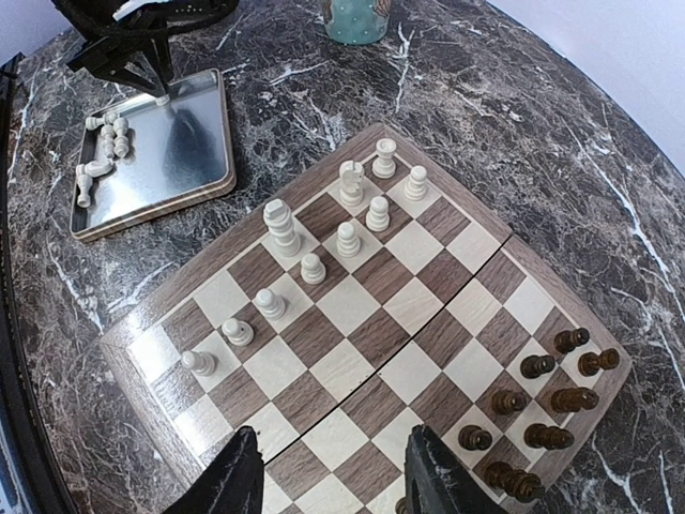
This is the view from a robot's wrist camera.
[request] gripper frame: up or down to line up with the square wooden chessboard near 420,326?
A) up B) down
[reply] B)
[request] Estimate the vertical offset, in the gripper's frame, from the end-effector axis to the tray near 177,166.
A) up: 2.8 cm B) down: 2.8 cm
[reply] A)
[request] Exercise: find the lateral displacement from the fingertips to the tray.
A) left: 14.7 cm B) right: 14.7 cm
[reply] A)
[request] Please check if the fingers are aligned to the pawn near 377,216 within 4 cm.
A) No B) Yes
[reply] B)
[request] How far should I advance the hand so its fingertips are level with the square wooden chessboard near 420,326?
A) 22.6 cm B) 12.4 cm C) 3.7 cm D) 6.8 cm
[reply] B)
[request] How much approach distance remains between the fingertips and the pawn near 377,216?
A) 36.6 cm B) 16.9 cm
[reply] B)
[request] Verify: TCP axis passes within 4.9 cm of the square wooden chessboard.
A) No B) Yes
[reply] A)
